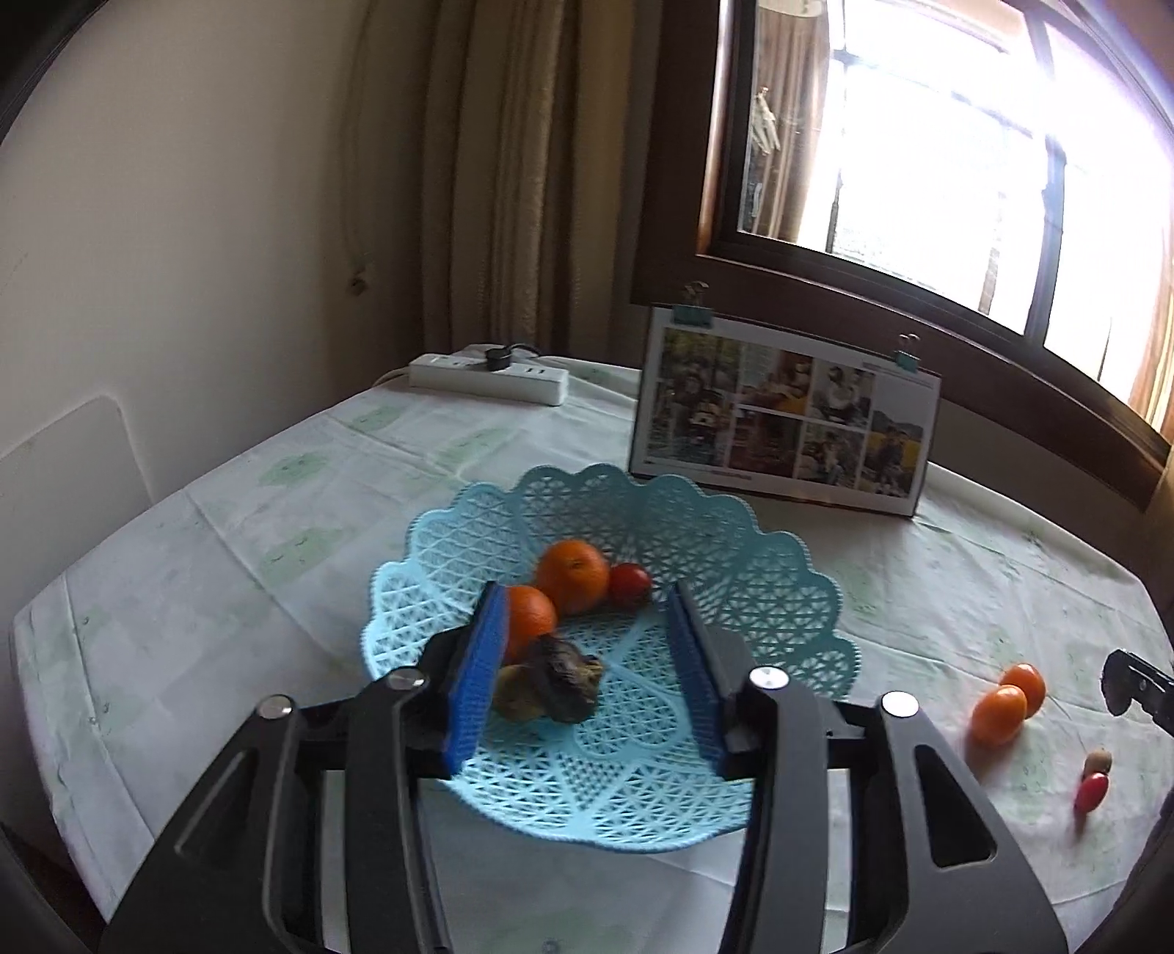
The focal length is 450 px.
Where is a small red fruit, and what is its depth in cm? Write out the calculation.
Pixel: (629, 584)
Edges: (629, 563), (629, 608)
Span in pixels = 608 − 563 = 45 px
Physical span ≈ 2.5 cm
Depth = focal length × physical span ÷ span in pixels = 450 × 2.5 ÷ 45 = 25.0 cm
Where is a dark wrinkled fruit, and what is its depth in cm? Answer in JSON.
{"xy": [562, 679], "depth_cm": 16.2}
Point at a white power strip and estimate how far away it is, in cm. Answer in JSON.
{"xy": [489, 379], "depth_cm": 48.1}
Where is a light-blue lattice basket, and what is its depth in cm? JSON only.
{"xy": [734, 529], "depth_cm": 25.1}
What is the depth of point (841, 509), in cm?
36.2
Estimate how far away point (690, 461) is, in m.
0.367
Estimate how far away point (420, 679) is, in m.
0.075
